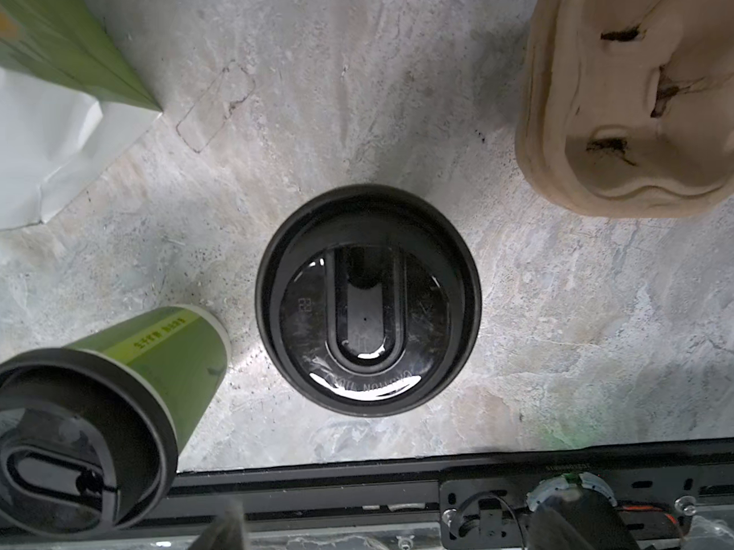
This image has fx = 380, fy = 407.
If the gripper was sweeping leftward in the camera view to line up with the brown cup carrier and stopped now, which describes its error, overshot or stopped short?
overshot
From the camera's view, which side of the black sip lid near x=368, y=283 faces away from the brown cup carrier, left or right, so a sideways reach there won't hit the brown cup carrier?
left
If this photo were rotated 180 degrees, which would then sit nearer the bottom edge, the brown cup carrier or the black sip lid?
the brown cup carrier
